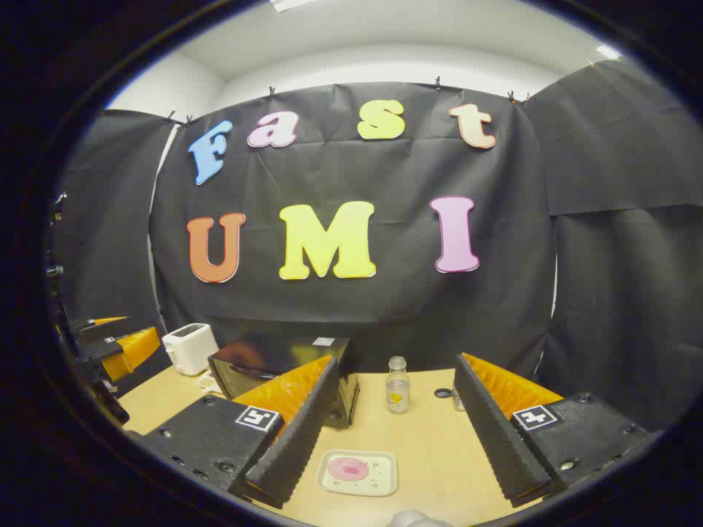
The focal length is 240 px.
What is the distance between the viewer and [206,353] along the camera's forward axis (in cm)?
72.9

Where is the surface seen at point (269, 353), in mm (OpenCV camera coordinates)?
(-222, 256, 541)

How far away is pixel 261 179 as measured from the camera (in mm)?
890

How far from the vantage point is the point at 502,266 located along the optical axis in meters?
0.743

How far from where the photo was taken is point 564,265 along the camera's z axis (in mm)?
627

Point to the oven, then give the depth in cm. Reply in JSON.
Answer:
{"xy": [274, 366], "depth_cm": 46.8}

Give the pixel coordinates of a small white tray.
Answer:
(357, 471)

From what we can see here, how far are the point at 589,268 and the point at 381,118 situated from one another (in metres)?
1.074

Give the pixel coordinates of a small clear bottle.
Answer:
[398,385]

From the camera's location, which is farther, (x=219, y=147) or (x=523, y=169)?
(x=219, y=147)

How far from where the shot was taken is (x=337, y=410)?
427mm

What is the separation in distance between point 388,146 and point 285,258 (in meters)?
0.633

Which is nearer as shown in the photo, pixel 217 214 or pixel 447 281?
pixel 447 281

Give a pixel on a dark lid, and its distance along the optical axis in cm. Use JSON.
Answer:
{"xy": [442, 393], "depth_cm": 54.7}

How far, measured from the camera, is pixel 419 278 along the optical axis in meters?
0.799

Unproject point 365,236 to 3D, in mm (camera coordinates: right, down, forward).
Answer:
(47, -111, 834)

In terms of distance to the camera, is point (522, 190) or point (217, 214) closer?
point (522, 190)

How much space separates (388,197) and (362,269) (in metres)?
0.315

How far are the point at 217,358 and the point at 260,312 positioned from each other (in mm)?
402

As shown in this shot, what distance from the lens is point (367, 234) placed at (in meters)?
0.832

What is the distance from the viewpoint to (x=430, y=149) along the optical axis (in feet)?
2.593
